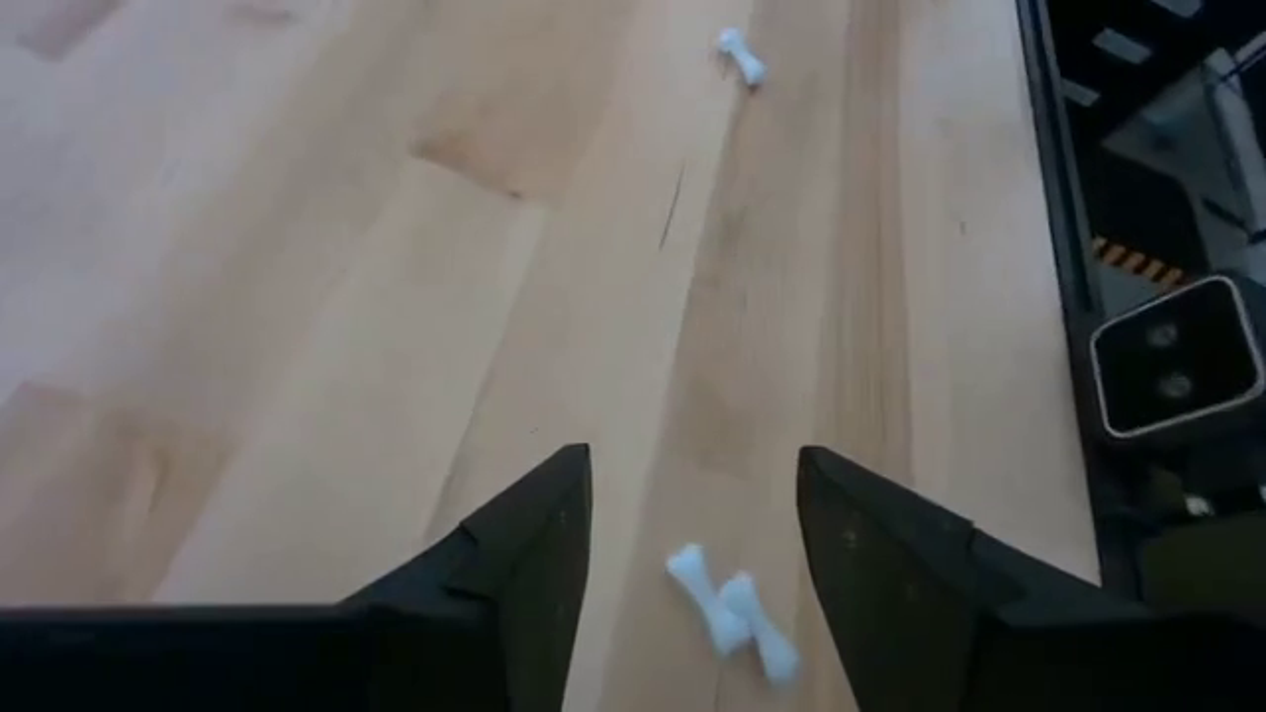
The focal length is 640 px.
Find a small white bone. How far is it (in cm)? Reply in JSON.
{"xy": [687, 564], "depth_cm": 15.4}
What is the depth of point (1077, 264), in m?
0.25
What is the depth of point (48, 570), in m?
0.12
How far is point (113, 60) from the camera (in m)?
0.17
